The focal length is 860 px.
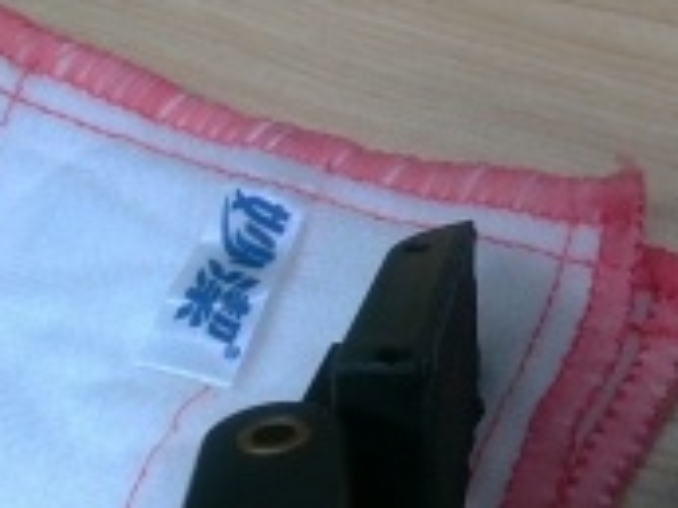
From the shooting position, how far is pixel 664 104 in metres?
0.12

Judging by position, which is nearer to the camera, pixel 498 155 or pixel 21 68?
pixel 498 155

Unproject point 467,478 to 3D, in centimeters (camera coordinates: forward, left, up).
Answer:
(10.3, -1.6, -2.7)

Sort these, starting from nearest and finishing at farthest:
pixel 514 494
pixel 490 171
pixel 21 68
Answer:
pixel 514 494
pixel 490 171
pixel 21 68

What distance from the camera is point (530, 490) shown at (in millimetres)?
102

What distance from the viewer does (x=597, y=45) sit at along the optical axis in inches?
5.22

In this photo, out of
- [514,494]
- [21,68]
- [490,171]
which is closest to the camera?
[514,494]

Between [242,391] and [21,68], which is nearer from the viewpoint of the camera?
[242,391]

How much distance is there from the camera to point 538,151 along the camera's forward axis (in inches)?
4.96

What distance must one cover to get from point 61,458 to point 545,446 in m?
0.06

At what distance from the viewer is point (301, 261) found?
4.84 inches

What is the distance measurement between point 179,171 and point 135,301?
22 millimetres

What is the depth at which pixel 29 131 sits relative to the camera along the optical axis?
146 mm

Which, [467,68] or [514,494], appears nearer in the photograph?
[514,494]

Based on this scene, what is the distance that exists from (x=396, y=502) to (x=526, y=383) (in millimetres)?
42

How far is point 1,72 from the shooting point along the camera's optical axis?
0.15 meters

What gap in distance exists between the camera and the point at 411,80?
13.9 cm

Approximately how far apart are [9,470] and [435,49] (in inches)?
3.39

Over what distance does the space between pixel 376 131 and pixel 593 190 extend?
0.04 metres

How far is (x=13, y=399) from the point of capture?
5.02 inches

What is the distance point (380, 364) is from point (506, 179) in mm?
61

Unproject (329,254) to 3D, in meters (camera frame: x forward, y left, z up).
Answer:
(0.123, 0.001, 0.000)

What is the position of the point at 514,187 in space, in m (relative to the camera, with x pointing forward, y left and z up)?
(0.124, -0.026, 0.010)
